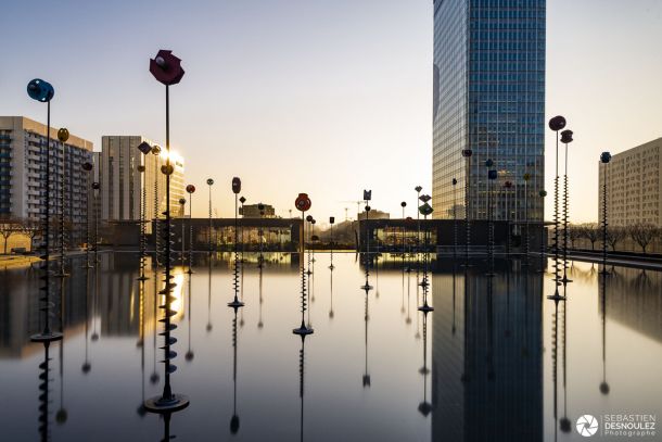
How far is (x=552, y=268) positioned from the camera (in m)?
48.3

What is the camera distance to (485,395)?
36.5ft

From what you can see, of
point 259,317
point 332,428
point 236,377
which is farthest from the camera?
point 259,317

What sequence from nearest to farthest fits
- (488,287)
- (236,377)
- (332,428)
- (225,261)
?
(332,428) → (236,377) → (488,287) → (225,261)

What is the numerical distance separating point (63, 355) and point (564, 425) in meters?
14.2

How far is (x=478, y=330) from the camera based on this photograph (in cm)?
1817

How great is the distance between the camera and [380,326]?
19156mm

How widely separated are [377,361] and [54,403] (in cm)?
847

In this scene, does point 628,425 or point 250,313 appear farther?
point 250,313

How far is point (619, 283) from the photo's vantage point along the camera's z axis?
33875 millimetres

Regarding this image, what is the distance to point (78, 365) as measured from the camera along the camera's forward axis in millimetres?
13562

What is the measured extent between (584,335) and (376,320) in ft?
26.6

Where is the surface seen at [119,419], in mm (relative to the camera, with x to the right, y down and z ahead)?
(-4420, 4159, 9703)

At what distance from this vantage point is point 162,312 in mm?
21844

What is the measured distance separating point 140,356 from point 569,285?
29645 mm

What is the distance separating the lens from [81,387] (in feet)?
38.5

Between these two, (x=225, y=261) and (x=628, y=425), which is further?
(x=225, y=261)

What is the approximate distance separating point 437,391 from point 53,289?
26.2 m

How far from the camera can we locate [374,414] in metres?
10.0

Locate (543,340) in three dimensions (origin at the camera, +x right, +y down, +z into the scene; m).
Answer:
(7.66, 4.31, 16.72)

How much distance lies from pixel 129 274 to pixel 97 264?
10.3 metres

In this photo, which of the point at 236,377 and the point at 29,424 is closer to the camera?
the point at 29,424

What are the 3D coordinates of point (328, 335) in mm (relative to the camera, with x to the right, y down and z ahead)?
(-103, 4312, 17531)
